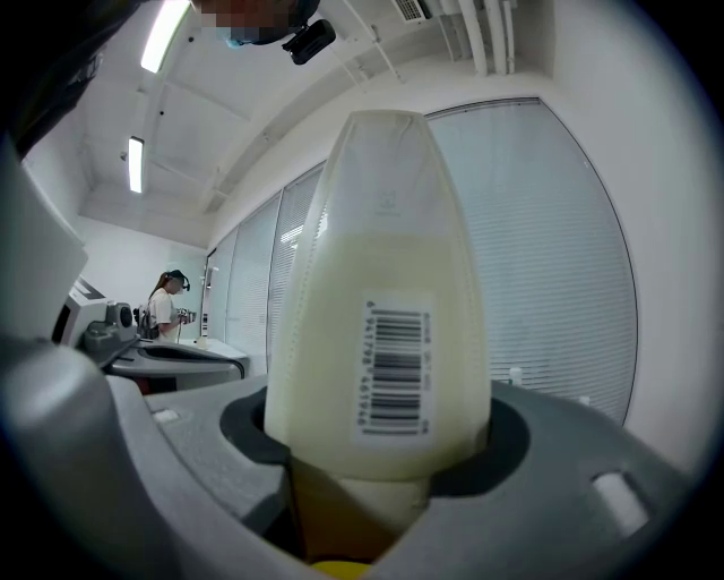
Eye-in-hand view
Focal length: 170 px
Operator: hey which is further back, the point at (477,237) or the point at (515,354)
Reply in plain English.
Robot: Farther: the point at (477,237)
Operator: hey which is further back, the point at (235,224) or the point at (208,343)
Reply in plain English.
Robot: Farther: the point at (235,224)
Operator: hey which is further back, the point at (215,263) or the point at (255,278)
Reply in plain English.
Robot: Farther: the point at (215,263)
Operator: At what distance from the camera does the point at (249,301) appear? [m] Reply in plain English.
Robot: Somewhere near 1.48 m.
